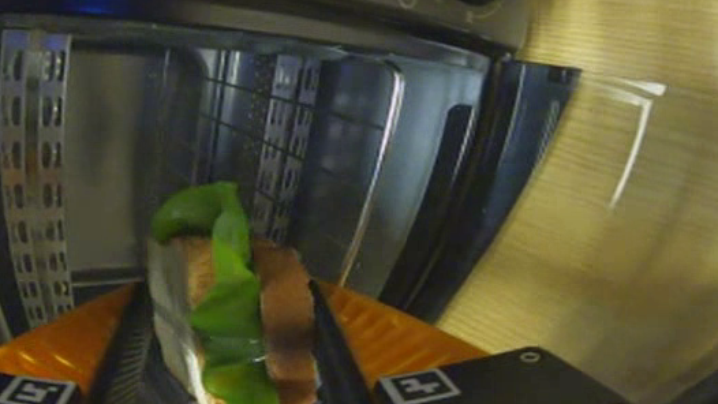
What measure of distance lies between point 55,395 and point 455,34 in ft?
0.47

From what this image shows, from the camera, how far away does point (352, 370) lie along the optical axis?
0.10m

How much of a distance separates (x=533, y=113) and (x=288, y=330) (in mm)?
116

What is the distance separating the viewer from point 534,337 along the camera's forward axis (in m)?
0.18

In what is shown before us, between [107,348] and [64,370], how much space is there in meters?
0.02

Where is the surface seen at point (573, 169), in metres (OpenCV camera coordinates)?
(0.086, -0.010, 0.162)

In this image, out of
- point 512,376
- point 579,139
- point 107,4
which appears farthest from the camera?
point 579,139

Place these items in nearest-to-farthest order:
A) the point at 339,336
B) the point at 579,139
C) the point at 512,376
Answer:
the point at 512,376
the point at 339,336
the point at 579,139

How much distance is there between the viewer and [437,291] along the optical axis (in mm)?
192

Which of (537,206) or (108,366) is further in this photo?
(537,206)

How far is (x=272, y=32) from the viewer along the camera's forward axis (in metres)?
0.09

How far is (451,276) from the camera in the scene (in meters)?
0.19

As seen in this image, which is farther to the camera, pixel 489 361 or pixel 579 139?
pixel 579 139

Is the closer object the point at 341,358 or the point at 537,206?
the point at 341,358

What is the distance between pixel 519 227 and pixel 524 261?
1.7 centimetres

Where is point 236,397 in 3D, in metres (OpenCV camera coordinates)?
(-0.031, 0.068, 0.118)

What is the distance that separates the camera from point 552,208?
171mm

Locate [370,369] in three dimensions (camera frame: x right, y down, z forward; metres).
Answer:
(0.005, 0.043, 0.095)

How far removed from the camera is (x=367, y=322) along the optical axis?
0.12 m

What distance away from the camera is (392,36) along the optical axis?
0.12 metres

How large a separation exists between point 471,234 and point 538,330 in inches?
2.41

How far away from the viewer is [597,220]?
156mm
